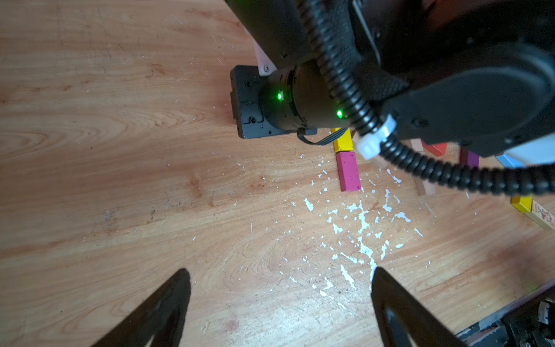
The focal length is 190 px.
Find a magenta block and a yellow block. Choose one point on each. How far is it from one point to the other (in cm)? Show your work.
Magenta block: pixel (347, 168), depth: about 31.8 cm
Yellow block: pixel (344, 143), depth: about 32.8 cm
Offset in the image plane: about 3.8 cm
Depth offset = 32.8 - 31.8 = 1.0 cm
Straight-line distance = sqrt(offset in the image plane^2 + depth offset^2) = sqrt(3.8^2 + 1.0^2) = 3.9 cm
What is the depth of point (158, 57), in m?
0.30
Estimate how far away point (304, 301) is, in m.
0.26
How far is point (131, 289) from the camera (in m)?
0.22
